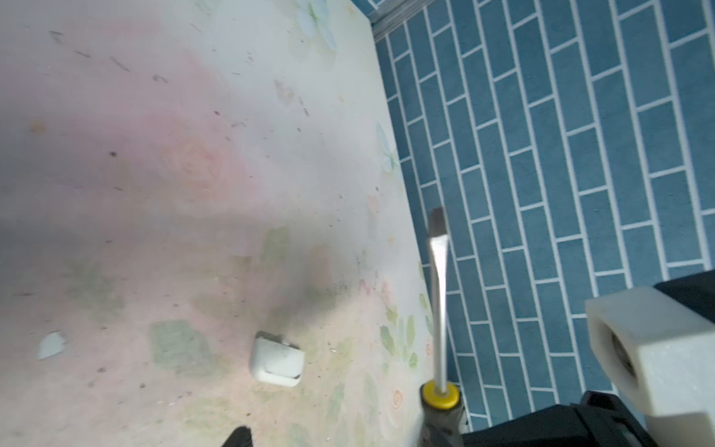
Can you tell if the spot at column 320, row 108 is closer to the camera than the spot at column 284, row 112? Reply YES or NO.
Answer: NO
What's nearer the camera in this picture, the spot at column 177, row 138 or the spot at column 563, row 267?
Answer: the spot at column 177, row 138
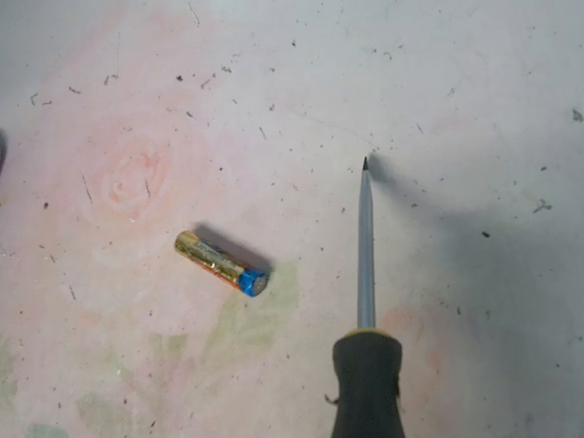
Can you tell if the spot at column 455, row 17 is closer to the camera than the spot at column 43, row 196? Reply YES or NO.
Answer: YES
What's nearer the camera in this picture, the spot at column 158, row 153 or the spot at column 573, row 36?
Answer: the spot at column 573, row 36
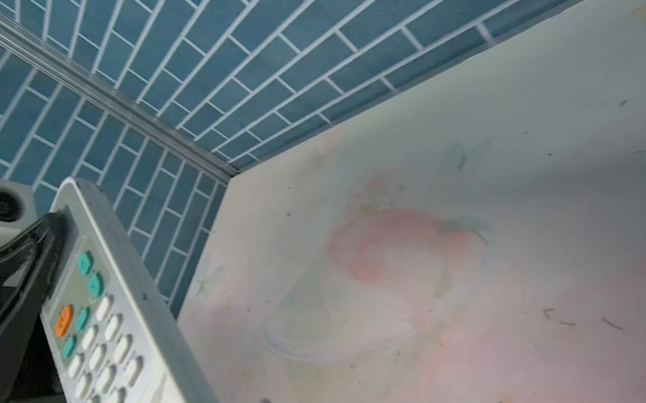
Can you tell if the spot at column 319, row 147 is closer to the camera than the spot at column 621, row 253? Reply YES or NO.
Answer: NO
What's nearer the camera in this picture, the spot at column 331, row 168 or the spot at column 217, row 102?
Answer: the spot at column 331, row 168
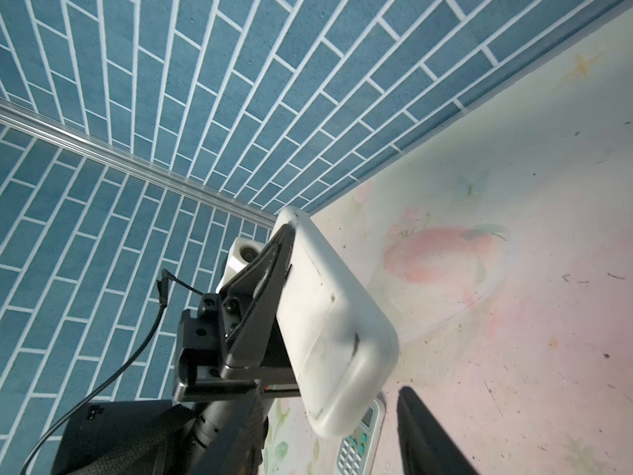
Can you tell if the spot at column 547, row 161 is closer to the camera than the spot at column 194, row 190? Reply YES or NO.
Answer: YES
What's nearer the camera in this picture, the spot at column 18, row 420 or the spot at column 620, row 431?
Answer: the spot at column 620, row 431
